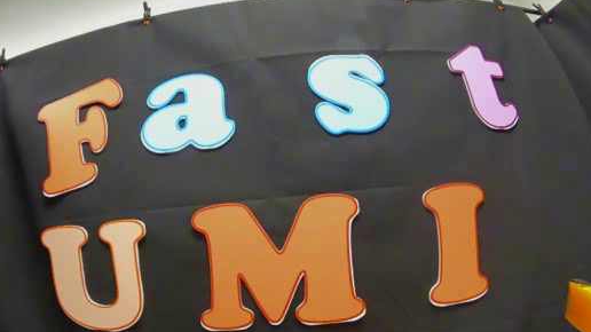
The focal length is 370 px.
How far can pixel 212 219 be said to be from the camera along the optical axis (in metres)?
0.752

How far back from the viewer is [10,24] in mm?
1091

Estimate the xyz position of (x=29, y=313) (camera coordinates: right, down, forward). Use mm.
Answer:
(-727, 450, 735)

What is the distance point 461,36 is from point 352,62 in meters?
0.362

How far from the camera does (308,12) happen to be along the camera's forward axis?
37.50 inches

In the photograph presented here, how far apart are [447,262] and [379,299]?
0.182 m

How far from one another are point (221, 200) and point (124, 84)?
46.3 centimetres

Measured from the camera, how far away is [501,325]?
2.245ft

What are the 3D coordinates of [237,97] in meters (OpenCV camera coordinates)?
(-0.133, -0.188, 0.862)

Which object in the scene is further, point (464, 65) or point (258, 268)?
point (464, 65)

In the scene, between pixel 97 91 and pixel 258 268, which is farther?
pixel 97 91

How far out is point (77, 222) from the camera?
766 mm

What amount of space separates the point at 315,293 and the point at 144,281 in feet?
1.247

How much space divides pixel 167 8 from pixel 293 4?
1.293 feet

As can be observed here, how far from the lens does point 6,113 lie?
2.823 feet

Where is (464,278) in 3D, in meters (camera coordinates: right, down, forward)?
(0.401, 0.269, 0.744)

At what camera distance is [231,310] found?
2.288 feet

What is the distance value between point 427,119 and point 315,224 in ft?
1.304

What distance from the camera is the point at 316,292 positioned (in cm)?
71.1

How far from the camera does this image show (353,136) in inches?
32.46

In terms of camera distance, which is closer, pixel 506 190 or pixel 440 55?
pixel 506 190
